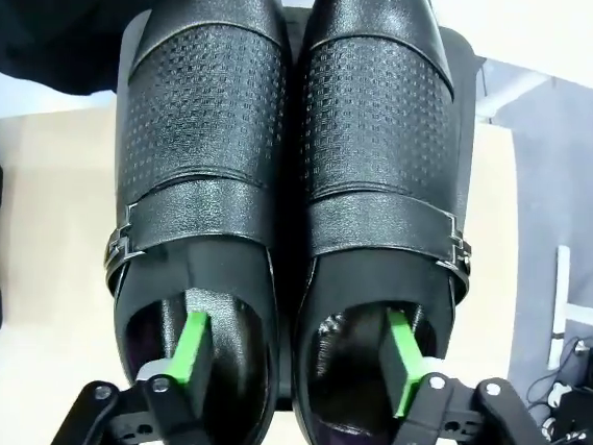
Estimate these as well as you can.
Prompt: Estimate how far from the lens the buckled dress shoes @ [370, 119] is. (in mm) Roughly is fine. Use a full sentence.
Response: The distance between the lens and the buckled dress shoes @ [370, 119] is 138mm.

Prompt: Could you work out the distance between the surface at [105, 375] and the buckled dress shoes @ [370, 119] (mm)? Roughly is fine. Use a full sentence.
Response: In the real scene, the surface at [105, 375] and the buckled dress shoes @ [370, 119] are separated by 304mm, point to point.

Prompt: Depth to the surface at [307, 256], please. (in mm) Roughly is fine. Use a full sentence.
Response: The surface at [307, 256] is at a depth of 126mm.

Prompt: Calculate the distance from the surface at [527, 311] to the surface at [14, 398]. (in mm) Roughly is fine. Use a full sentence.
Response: A straight line from the surface at [527, 311] to the surface at [14, 398] would be 1448mm long.

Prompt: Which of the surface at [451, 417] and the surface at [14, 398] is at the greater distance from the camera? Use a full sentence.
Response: Between the surface at [451, 417] and the surface at [14, 398], the more distant from the lens is the surface at [14, 398].

